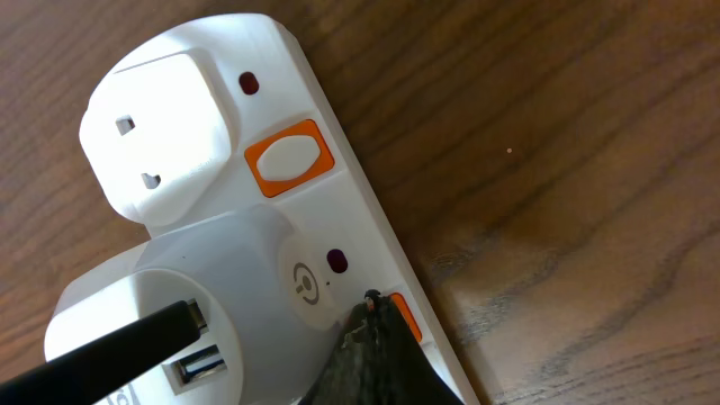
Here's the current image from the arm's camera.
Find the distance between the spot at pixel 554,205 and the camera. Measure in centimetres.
around 11.1 centimetres
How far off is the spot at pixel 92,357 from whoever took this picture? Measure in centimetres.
around 5.4 centimetres
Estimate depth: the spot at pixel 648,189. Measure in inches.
around 4.1 inches
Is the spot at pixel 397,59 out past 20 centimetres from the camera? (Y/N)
N
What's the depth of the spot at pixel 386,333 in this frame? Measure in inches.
around 3.0 inches
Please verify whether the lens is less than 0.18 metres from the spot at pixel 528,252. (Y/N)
Y
